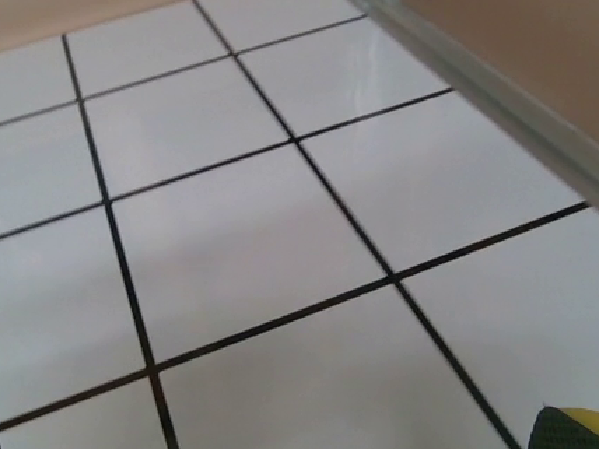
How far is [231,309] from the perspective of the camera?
21.7 centimetres

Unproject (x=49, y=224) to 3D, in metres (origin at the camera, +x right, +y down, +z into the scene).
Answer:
(-0.120, 0.000, 0.256)

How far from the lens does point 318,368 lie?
19.7 cm

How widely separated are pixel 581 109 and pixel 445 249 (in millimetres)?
137

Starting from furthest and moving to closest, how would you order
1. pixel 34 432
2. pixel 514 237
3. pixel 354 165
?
pixel 354 165
pixel 514 237
pixel 34 432

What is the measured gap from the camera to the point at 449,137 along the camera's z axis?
0.284 metres

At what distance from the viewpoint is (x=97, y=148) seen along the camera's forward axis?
0.971 feet

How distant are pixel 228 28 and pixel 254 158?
0.146 meters

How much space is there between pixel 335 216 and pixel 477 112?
10.6 cm

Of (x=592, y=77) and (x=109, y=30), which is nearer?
(x=592, y=77)

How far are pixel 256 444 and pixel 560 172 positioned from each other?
184 millimetres

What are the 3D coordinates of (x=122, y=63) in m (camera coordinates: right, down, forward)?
(-0.117, -0.106, 0.359)

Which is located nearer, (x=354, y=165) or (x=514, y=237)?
(x=514, y=237)

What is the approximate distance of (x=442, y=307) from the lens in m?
0.213

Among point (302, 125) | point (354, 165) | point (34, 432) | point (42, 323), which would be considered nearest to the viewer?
point (34, 432)

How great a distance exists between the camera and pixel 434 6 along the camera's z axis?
0.415 metres

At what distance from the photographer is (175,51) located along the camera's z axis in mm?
366

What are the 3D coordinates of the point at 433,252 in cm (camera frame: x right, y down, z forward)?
(5.5, 1.2, 23.3)

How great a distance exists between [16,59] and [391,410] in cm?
34.6

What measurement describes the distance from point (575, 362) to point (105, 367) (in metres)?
0.167

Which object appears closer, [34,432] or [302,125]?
[34,432]

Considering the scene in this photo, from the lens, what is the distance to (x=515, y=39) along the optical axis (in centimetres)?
34.8

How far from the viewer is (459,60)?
0.341 m
